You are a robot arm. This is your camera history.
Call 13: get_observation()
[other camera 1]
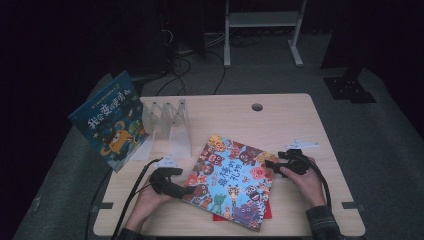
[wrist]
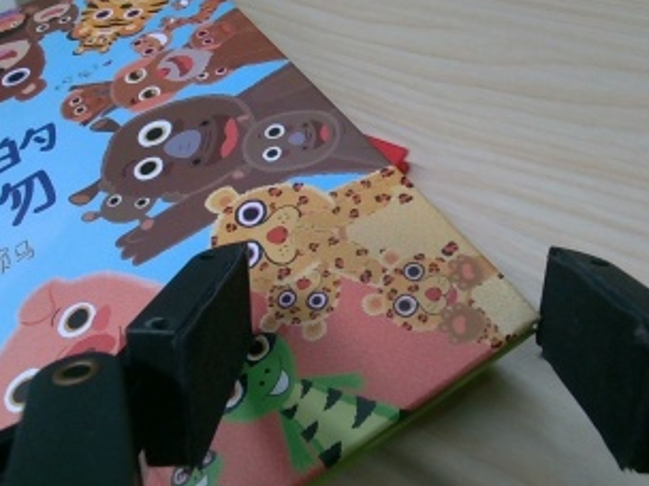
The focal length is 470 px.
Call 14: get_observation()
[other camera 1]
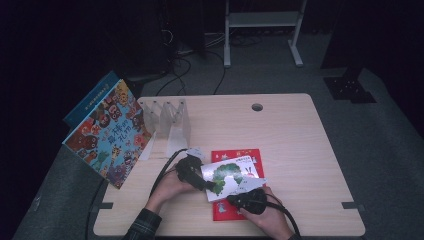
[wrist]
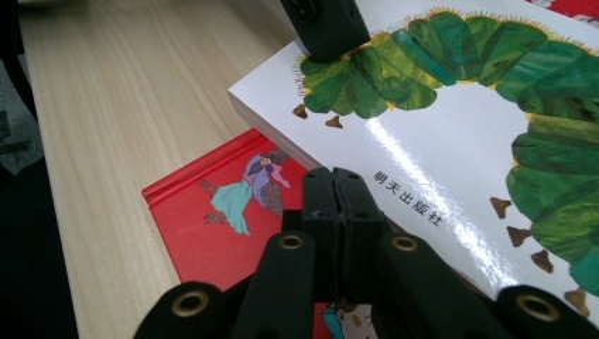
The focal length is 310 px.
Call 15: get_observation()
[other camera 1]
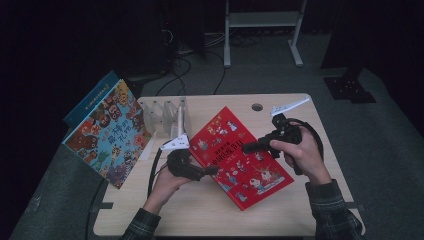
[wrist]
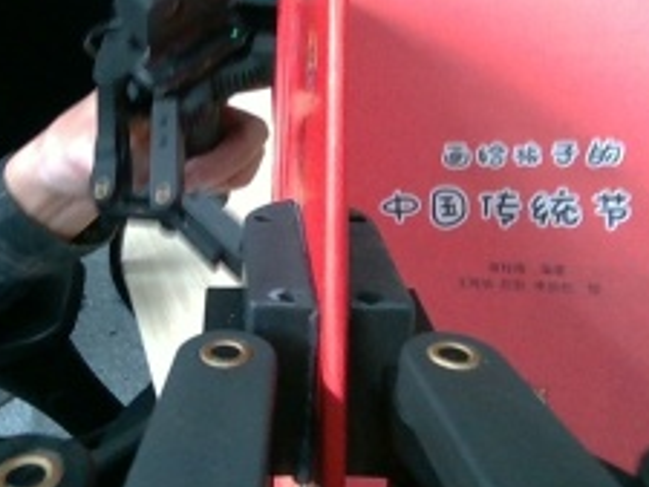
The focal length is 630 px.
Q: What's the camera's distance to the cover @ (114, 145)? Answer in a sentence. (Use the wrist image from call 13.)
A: It's about 17.2 cm away.
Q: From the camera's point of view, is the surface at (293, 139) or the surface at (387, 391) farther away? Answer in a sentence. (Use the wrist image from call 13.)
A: The more distant is the surface at (293, 139).
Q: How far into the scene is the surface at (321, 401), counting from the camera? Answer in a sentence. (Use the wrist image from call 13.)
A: The camera is 9.1 cm from the surface at (321, 401).
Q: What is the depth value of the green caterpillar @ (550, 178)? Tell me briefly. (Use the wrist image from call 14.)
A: 9.9 cm.
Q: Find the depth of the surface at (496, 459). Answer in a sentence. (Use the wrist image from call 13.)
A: It's 10.8 cm away.
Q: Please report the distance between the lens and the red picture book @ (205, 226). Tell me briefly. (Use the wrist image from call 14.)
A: Roughly 11.5 cm from the viewpoint.
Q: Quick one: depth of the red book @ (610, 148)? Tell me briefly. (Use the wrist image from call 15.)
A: Approximately 20.3 cm.
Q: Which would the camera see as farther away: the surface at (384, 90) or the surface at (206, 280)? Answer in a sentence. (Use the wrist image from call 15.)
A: That would be the surface at (206, 280).
